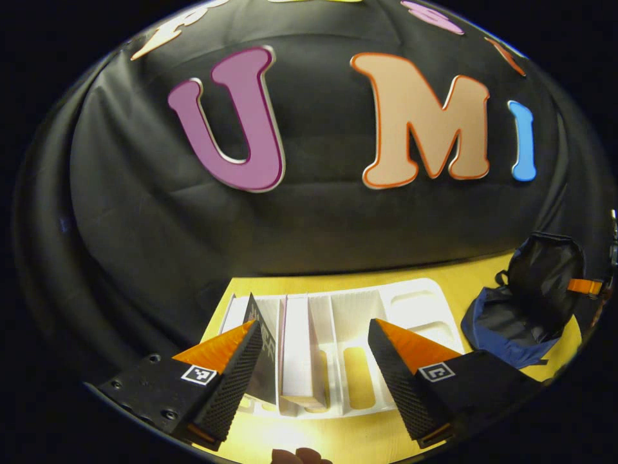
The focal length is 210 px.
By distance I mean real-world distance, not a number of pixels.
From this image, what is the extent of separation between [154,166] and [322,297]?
1.521 feet

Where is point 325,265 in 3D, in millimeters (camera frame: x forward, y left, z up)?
(541, -44, -102)

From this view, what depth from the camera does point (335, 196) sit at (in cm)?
39.0

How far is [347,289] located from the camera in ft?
1.761

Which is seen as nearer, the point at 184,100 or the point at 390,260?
the point at 184,100

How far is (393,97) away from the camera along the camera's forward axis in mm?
260

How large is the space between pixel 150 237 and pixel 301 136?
455 millimetres

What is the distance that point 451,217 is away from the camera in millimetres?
402

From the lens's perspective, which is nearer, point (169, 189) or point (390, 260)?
point (169, 189)

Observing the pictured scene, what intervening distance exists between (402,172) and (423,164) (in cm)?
4.9

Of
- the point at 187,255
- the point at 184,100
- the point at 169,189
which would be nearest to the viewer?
the point at 184,100

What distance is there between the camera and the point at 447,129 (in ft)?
0.934

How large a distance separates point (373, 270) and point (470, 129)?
0.486 metres

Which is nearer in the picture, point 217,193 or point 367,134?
point 367,134

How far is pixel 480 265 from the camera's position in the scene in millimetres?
500

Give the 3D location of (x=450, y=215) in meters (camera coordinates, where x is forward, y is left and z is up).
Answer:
(0.399, -0.331, 0.045)

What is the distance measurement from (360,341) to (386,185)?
35.6 cm

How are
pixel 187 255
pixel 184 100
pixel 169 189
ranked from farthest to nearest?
pixel 187 255, pixel 169 189, pixel 184 100

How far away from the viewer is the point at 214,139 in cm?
32.0

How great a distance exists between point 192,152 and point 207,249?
0.943ft

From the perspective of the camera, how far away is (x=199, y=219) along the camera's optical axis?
17.41 inches

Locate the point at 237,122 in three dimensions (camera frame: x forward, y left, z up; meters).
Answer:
(0.300, 0.126, 0.220)

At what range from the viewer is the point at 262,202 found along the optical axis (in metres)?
0.410
